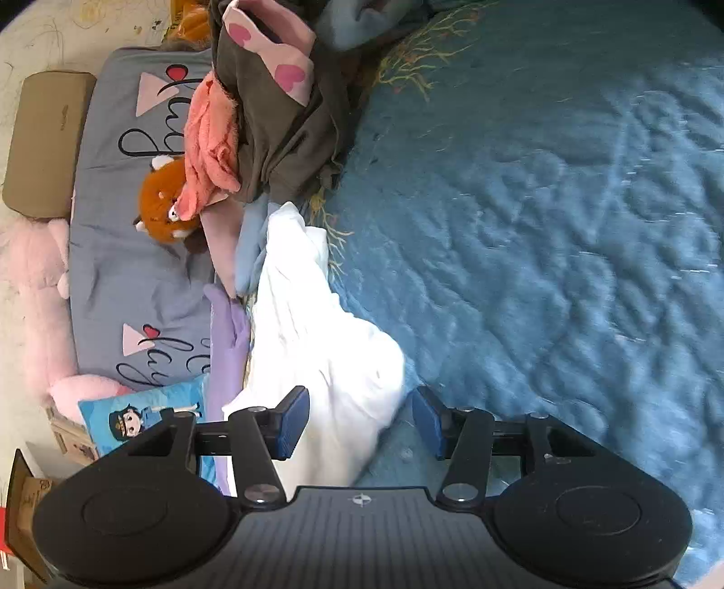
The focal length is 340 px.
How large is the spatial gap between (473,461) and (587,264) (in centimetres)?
7.6

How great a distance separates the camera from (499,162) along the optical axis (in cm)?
12.5

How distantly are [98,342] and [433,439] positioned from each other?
926 millimetres

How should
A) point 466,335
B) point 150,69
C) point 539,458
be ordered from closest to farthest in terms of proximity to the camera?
point 539,458, point 466,335, point 150,69

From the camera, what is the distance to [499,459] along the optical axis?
0.368 feet

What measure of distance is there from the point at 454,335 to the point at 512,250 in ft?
0.146

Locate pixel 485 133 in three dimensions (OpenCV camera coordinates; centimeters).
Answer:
(5.6, -8.3, 13.1)

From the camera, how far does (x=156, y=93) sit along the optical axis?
469 mm

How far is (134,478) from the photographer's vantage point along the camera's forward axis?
0.051 meters

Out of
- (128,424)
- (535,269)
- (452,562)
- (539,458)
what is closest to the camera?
(452,562)

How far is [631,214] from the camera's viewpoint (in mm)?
79

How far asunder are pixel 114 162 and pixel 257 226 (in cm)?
48.5

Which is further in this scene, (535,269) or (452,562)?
(535,269)

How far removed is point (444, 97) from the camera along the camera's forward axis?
15.3 centimetres

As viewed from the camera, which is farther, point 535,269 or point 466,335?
point 466,335

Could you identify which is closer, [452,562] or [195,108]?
[452,562]

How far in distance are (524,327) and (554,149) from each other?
71 mm

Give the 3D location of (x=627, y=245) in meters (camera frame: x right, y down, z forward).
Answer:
(0.084, -0.022, 0.081)

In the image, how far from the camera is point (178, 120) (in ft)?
1.682

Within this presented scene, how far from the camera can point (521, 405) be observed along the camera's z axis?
0.370ft

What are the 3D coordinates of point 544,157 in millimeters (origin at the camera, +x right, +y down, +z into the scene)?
(70, -61, 106)

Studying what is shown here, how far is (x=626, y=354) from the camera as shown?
0.081 metres

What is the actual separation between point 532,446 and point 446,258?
98 mm
